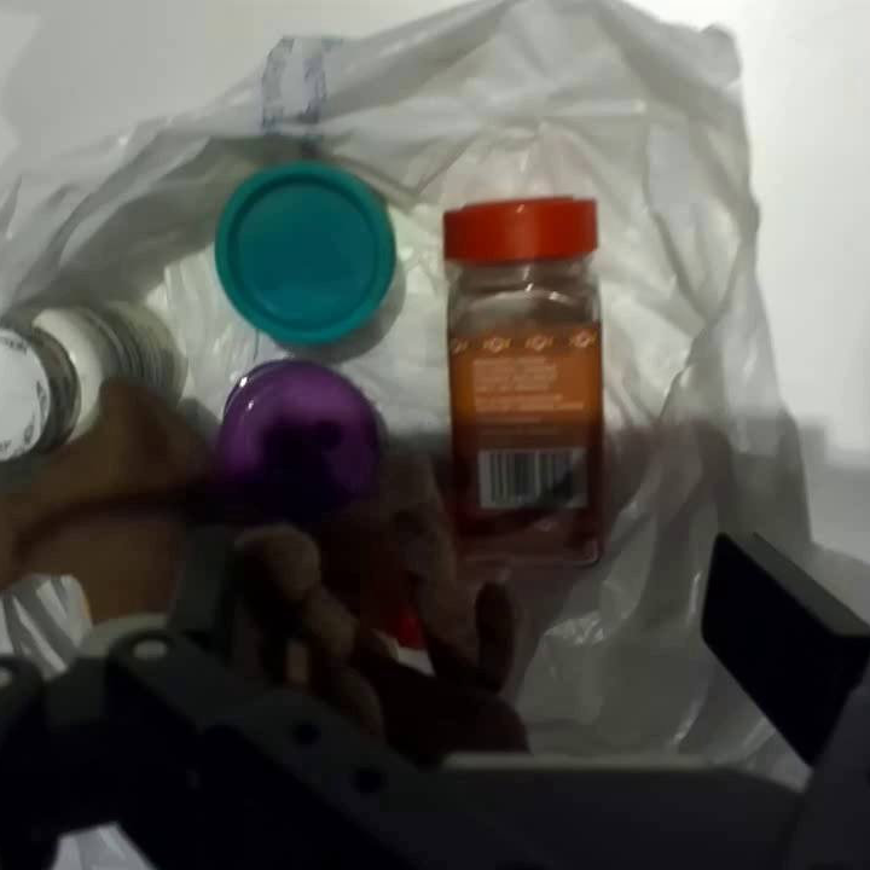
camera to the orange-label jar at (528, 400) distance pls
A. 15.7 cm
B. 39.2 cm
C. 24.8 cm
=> C.
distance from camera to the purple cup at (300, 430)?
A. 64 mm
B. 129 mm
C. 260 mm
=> C.
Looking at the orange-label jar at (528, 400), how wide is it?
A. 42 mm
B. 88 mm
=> A.
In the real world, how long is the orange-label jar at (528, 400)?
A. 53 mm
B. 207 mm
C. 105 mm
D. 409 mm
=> C.
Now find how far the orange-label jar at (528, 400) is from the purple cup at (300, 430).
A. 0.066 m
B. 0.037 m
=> A.
